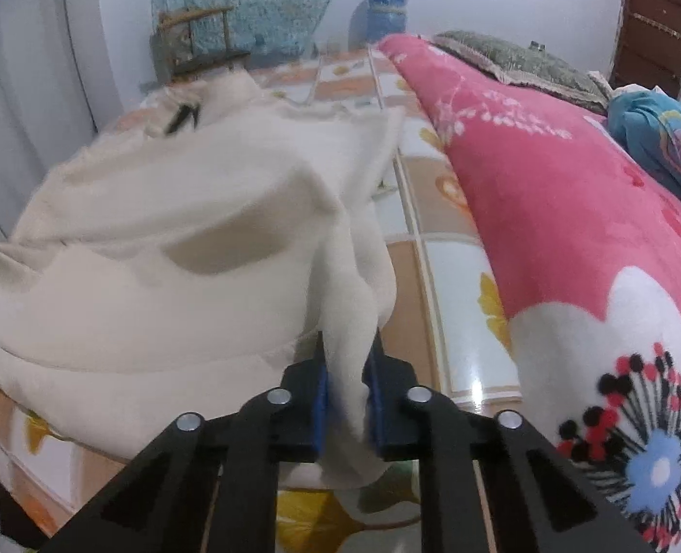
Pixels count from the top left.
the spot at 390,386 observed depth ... 0.084 metres
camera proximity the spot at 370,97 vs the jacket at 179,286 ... The jacket at 179,286
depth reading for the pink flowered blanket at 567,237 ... 0.142 metres
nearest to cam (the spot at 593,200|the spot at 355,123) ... The spot at 593,200
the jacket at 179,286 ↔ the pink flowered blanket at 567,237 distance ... 0.229 metres
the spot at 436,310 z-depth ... 0.141 metres
